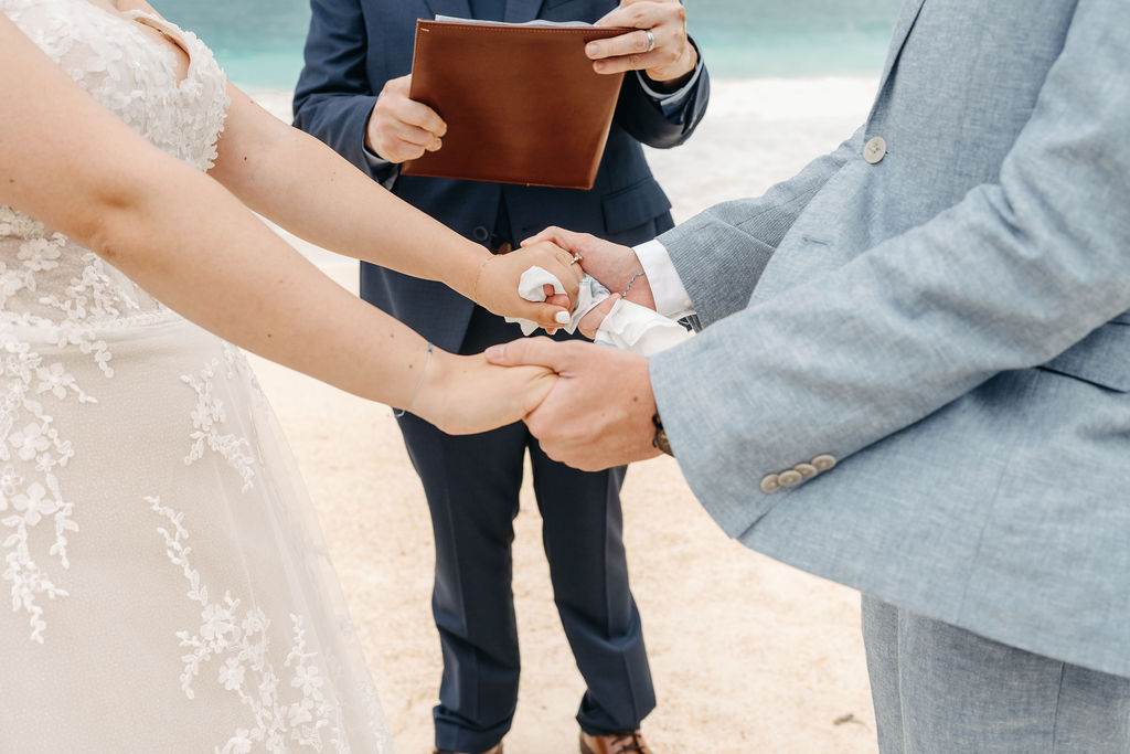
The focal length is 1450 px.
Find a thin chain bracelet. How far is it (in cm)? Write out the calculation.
Position in the image: (417, 384)
Endpoints: (397, 418), (430, 343)
Size in the image = sqrt((430 - 397)^2 + (418 - 343)^2) = 82 px
Actual size: about 6.5 cm
Depth = focal length * actual size / size in the image = 1450 * 6.5 / 82 = 114.9 cm
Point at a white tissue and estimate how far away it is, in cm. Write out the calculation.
Position in the image: (615, 324)
Endpoints: (518, 285), (680, 341)
Size in the image = sqrt((680 - 518)^2 + (341 - 285)^2) = 171 px
Actual size: about 15.4 cm
Depth = focal length * actual size / size in the image = 1450 * 15.4 / 171 = 130.6 cm
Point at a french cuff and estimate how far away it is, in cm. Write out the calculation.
Position in the image: (663, 280)
Endpoints: (646, 243), (681, 318)
Size in the image = sqrt((681 - 646)^2 + (318 - 243)^2) = 83 px
Actual size: about 7.7 cm
Depth = focal length * actual size / size in the image = 1450 * 7.7 / 83 = 134.5 cm
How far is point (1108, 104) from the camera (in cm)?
96.3
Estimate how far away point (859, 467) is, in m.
1.053
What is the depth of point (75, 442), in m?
1.114
